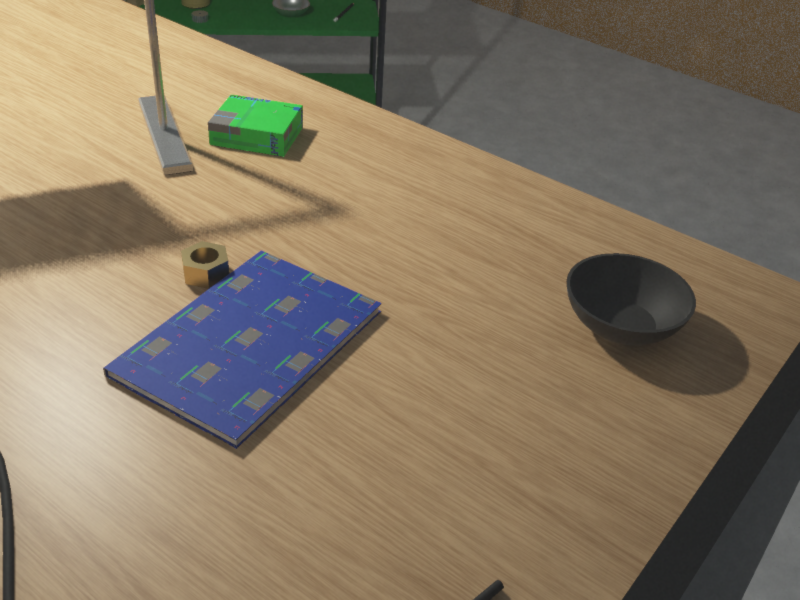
camera-nearest of the spot at 36,30 and the book located at 244,346 ... the book located at 244,346
camera-nearest of the box located at 256,125 and the spot at 207,449 ... the spot at 207,449
camera-nearest of the spot at 234,6 and the nut located at 205,264 ... the nut located at 205,264
camera-nearest of the spot at 192,326 and the spot at 71,183 ... the spot at 192,326
camera-nearest of the bowl located at 629,298 and the spot at 247,388 ... the spot at 247,388
the spot at 753,356 z-depth ... 0.78 m
direct distance the book located at 244,346–the nut located at 205,264 ... 0.10 m
range the box located at 256,125 to the bowl located at 629,298 ... 0.43 m
